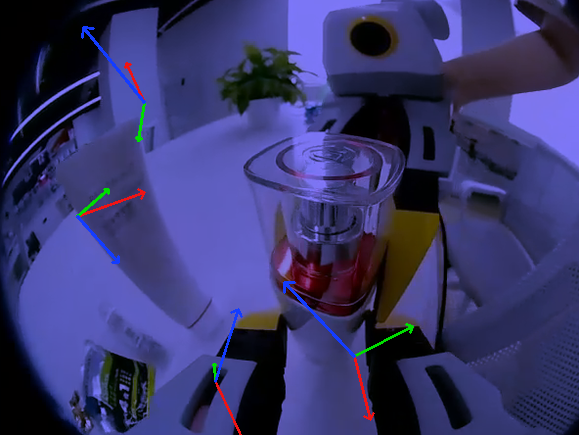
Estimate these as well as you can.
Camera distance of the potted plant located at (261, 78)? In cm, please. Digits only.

62.4

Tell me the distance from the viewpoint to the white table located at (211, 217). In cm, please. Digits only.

32.9

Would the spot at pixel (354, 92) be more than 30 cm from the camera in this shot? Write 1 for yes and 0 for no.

0

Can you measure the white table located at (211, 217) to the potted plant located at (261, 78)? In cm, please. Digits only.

57.6

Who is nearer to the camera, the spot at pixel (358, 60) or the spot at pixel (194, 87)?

spot at pixel (358, 60)

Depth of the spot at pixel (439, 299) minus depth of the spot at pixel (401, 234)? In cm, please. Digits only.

8.7

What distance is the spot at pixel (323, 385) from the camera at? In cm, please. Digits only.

12.5

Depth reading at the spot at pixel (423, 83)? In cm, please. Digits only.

8.4

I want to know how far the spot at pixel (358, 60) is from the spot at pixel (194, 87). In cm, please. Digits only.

302.2

